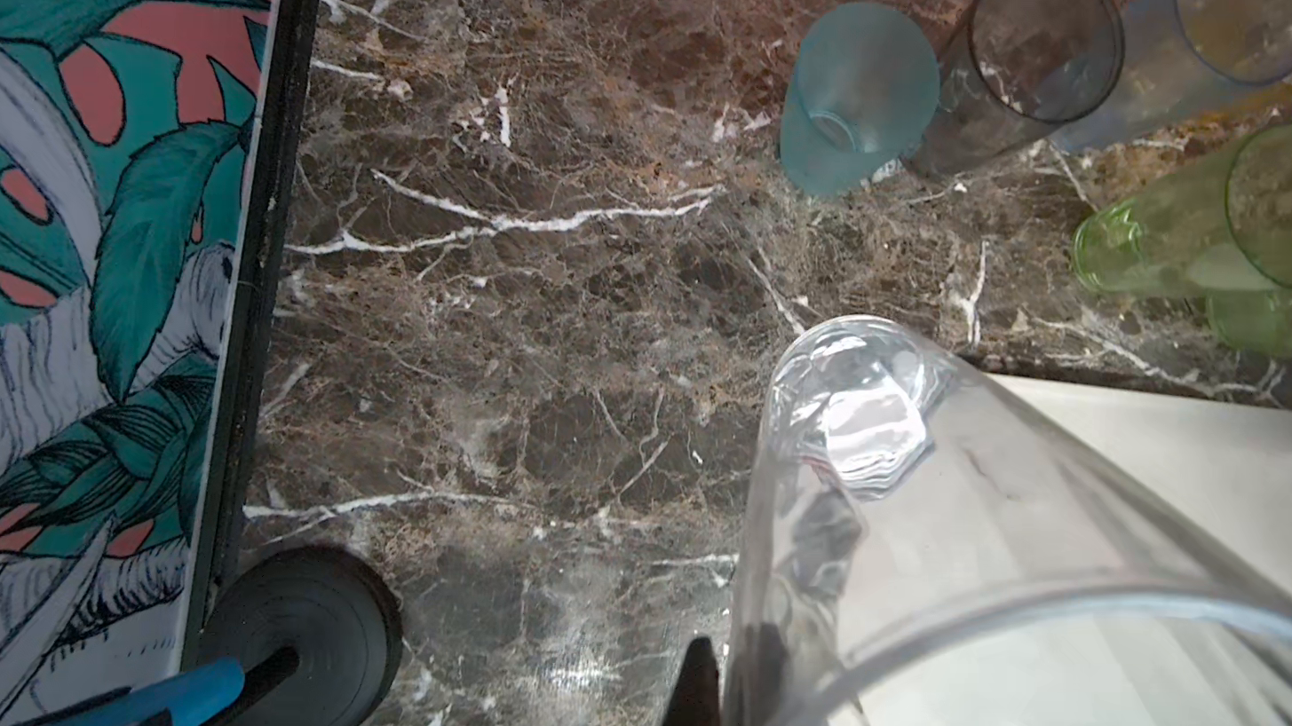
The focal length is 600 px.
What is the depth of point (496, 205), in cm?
40.8
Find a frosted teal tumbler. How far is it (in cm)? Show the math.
Location: (867, 75)
Edge pixels: (789, 83), (928, 123)
Apparent span = √((928 - 789)² + (123 - 83)²) = 145 px
Physical span ≈ 7.8 cm
Depth = focal length · physical span / apparent span = 600 · 7.8 / 145 = 32.3 cm
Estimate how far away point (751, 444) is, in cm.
41.3
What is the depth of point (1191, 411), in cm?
43.2
